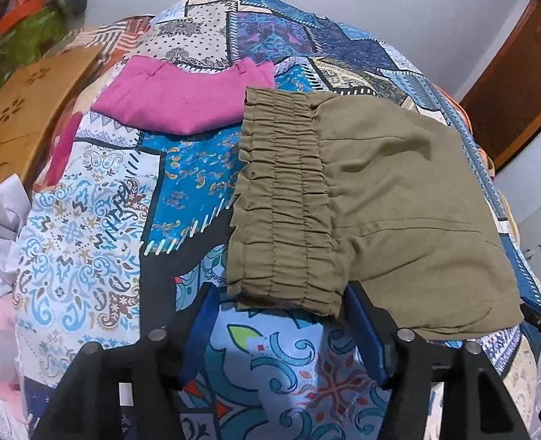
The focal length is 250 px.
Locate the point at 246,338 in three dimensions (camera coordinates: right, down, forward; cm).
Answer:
(-1.3, 5.9, 11.2)

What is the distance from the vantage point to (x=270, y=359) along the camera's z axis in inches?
4.12

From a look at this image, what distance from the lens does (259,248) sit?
0.11m

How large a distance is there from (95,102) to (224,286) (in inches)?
11.40

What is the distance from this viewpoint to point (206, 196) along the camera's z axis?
20.1 cm

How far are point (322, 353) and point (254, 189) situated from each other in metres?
0.09

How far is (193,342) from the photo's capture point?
78 mm

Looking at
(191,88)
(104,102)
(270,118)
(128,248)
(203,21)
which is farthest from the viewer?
(203,21)

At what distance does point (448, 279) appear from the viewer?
125mm

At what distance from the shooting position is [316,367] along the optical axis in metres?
0.10

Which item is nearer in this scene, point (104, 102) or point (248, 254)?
point (248, 254)

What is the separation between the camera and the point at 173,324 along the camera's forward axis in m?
0.08

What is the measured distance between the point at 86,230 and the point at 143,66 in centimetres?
29.2

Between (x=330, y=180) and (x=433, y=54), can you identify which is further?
(x=433, y=54)

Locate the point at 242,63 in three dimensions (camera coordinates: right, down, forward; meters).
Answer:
(-0.045, -0.243, 0.325)

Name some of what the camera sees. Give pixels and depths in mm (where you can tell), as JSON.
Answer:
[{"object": "wooden door", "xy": [525, 87]}, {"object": "folded pink garment", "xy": [186, 95], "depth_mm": 295}, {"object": "wooden board", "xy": [18, 127]}, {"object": "olive pants", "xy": [377, 215], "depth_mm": 132}, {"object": "patterned bed quilt", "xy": [90, 223], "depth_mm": 171}]

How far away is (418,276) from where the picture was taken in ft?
0.41
